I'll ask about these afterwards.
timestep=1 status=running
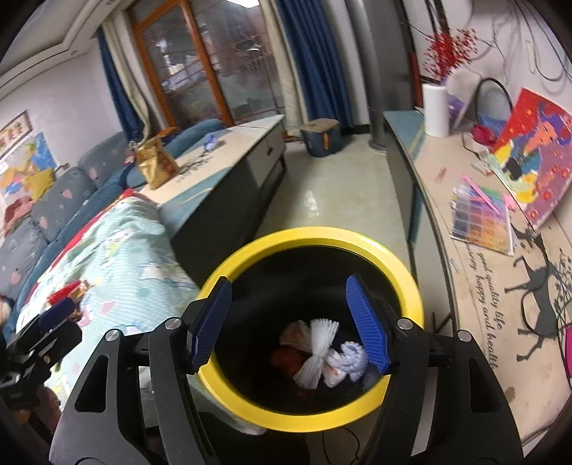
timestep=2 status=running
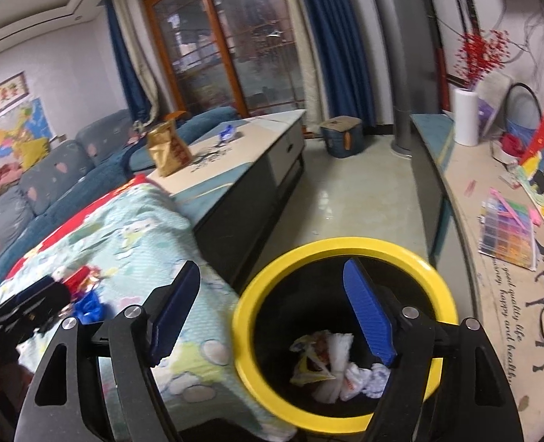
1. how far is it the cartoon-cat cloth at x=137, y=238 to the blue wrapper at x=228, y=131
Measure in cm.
101.6 cm
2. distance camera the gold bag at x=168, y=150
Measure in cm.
104.0 cm
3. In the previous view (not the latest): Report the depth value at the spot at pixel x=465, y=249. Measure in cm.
29.5 cm
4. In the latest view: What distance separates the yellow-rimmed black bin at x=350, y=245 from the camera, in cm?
34.1 cm
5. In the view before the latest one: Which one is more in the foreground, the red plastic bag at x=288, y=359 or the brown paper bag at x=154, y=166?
the red plastic bag
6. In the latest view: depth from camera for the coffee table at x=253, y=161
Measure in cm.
95.0 cm
